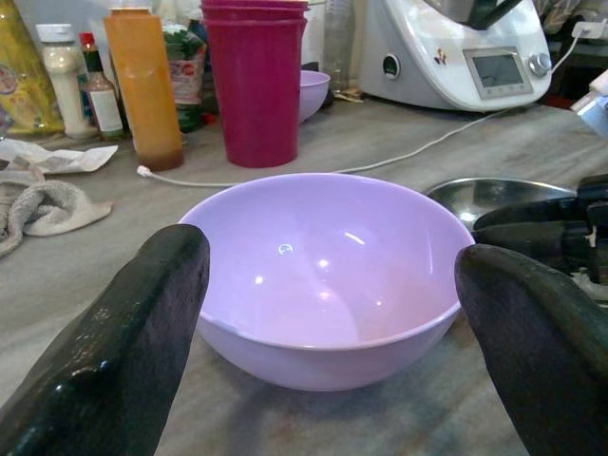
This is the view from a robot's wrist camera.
Would the surface at (487,243) be farther from the viewpoint than the surface at (214,433)? Write 1 for yes and 0 for no.
1
Distance of the lilac bowl at (323,267) from the lens (cm)? Just the number.
24.8
How far away from the viewer does the surface at (292,248) sit (cm)? Just the number.
24.7
I'd like to know which is nearer the camera: the surface at (21,149) or the surface at (31,317).
surface at (31,317)
Which is nearer in depth, the surface at (560,186) or the surface at (44,205)?
surface at (44,205)
